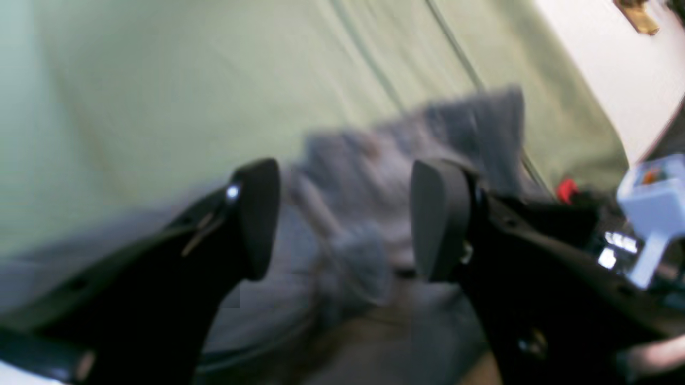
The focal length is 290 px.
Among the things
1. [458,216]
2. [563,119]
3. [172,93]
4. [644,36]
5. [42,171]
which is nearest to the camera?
[458,216]

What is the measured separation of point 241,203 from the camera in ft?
0.281

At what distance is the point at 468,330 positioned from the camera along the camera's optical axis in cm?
20.7

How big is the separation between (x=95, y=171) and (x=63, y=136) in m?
0.029

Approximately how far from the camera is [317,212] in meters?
0.195

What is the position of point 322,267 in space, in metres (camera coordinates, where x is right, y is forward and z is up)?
(-0.016, 0.180, -0.044)

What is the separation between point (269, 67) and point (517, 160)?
229 millimetres

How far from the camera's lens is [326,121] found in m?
0.242

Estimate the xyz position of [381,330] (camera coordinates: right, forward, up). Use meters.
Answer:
(0.022, 0.189, -0.087)

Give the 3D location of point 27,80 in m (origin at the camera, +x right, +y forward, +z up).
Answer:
(-0.197, 0.174, 0.071)

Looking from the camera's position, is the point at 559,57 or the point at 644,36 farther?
the point at 644,36

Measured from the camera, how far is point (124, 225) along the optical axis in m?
0.167

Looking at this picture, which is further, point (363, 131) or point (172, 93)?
point (363, 131)

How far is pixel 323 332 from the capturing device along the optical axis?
176 millimetres

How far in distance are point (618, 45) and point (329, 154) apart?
686mm

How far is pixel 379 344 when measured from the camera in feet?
0.608

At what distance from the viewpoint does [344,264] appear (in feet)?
0.602

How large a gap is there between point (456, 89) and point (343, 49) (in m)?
0.129

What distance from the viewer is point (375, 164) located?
0.728ft

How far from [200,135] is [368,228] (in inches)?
5.25

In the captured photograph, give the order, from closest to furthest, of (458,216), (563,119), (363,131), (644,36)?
(458,216)
(363,131)
(563,119)
(644,36)

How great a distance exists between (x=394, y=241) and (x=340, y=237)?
41mm

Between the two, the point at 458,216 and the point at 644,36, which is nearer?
the point at 458,216
